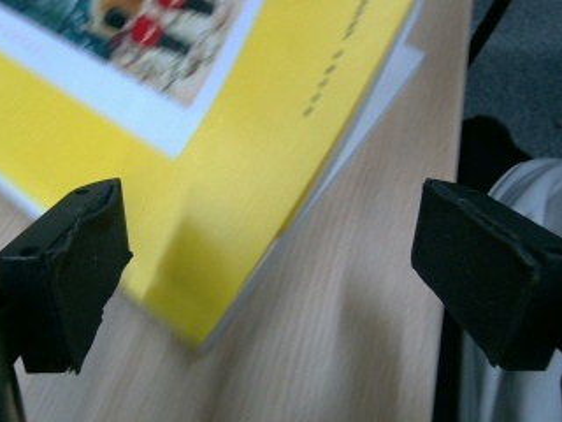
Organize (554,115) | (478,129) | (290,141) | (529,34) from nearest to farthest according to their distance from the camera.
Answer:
(290,141), (478,129), (554,115), (529,34)

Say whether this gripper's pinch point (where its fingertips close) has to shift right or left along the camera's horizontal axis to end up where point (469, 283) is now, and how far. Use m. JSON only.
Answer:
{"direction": "right", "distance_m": 0.037}

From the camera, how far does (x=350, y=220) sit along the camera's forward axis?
5.35 inches

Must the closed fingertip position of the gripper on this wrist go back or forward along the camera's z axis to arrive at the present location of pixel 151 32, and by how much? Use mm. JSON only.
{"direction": "forward", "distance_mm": 18}

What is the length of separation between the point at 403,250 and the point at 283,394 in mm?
60

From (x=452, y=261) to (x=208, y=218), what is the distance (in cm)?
6.5

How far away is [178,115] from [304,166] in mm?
45

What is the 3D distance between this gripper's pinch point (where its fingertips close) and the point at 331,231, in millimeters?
28

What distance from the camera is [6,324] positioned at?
62 mm

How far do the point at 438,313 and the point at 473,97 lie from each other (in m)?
1.091

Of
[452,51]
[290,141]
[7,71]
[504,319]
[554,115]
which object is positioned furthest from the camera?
[554,115]

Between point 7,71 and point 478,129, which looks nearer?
point 7,71

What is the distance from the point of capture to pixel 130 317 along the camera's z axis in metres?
0.116

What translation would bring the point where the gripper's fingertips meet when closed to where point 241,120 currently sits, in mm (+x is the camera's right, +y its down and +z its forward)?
(-12, -30, 5)

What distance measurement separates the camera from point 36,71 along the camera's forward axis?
0.441ft

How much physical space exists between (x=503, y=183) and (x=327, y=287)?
171 millimetres

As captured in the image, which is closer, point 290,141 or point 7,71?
point 290,141

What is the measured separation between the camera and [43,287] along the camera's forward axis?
0.063 metres

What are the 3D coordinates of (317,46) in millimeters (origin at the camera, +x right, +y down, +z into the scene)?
(11, -50, 117)

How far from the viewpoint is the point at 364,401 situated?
110mm

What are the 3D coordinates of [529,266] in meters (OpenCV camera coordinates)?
(0.041, 0.009, 0.066)

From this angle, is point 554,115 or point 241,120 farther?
point 554,115

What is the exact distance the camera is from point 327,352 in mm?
115

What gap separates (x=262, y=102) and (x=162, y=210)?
0.045 meters

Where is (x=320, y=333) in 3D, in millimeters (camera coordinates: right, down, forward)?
(12, 37, 117)

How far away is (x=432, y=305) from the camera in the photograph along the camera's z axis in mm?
124

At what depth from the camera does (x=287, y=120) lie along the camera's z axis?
0.114 m
